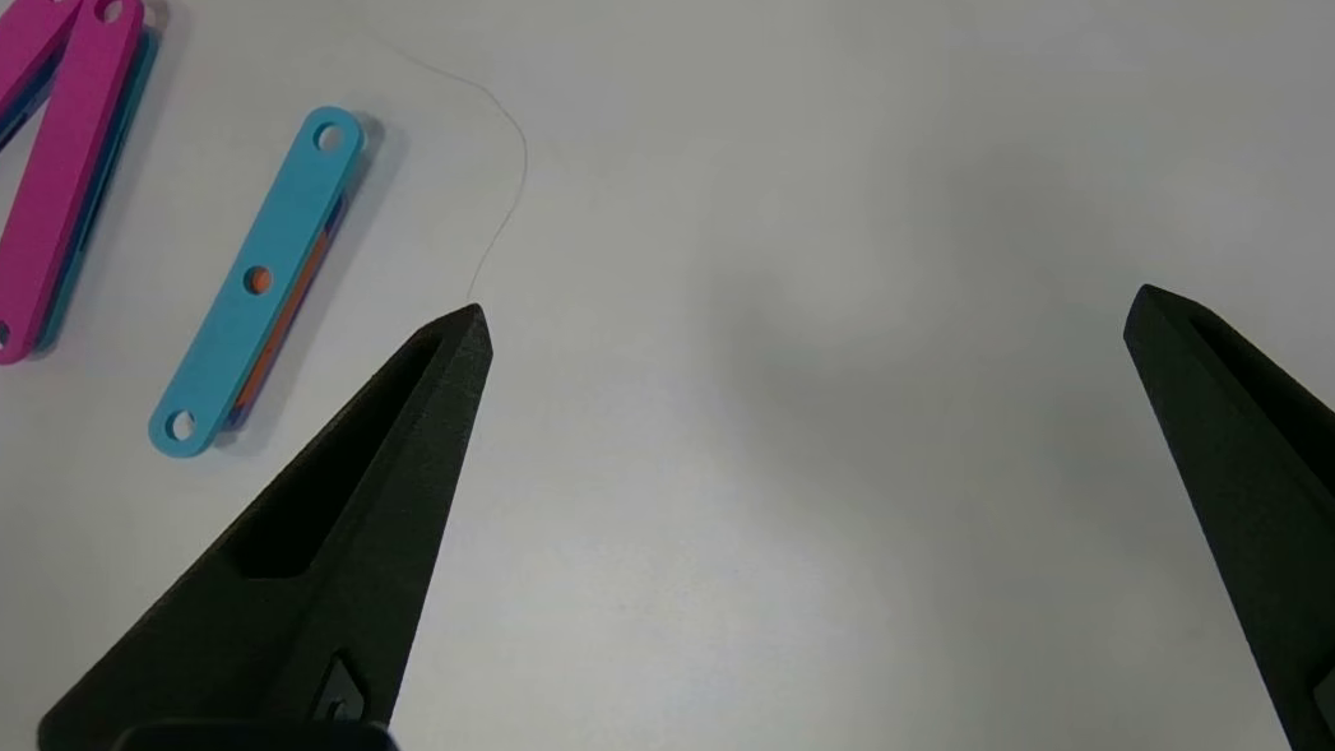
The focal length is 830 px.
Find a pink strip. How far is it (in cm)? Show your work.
Location: (89, 80)
Endpoints: (26, 164), (88, 185)
Apparent span = √((88 − 26)² + (185 − 164)²) = 65 px
Real span ≈ 2.1 cm
Depth = focal length × real span ÷ apparent span = 830 × 2.1 ÷ 65 = 26.8 cm
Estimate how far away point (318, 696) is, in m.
0.075
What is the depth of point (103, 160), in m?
0.274
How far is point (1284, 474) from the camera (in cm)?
8.7
